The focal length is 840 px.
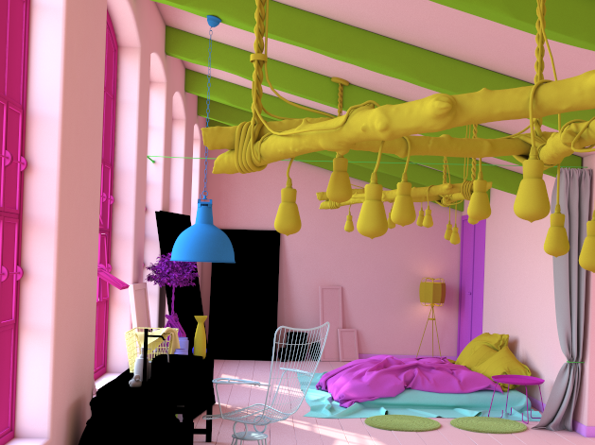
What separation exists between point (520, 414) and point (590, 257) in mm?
7199

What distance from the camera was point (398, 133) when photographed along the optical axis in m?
2.57

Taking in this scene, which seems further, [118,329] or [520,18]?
[118,329]

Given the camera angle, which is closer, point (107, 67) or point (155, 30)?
point (107, 67)

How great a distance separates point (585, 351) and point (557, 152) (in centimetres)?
623

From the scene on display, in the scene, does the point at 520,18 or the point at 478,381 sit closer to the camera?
the point at 520,18

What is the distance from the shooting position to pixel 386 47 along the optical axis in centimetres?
688

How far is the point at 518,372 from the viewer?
33.1ft

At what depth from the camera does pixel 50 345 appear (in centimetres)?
466

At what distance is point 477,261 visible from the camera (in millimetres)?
13457

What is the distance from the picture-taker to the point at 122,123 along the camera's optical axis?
7.31m

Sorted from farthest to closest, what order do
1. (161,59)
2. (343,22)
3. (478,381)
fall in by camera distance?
(478,381) > (161,59) > (343,22)

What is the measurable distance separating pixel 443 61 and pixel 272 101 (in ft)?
14.0

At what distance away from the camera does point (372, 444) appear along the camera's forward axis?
7.88m

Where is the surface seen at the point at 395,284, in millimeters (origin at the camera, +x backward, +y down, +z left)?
(-14539, 1089, -1715)

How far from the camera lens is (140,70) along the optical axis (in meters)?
7.34

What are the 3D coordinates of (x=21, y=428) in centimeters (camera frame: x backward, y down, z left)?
(-463, 114, 152)

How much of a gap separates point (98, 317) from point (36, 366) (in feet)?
7.52

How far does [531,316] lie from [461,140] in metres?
7.53

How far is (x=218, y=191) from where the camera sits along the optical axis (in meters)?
14.5

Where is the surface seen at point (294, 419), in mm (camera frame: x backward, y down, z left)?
(-9024, 2133, 30)

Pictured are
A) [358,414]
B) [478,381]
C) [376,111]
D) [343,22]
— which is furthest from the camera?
[478,381]

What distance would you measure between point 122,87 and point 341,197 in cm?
456
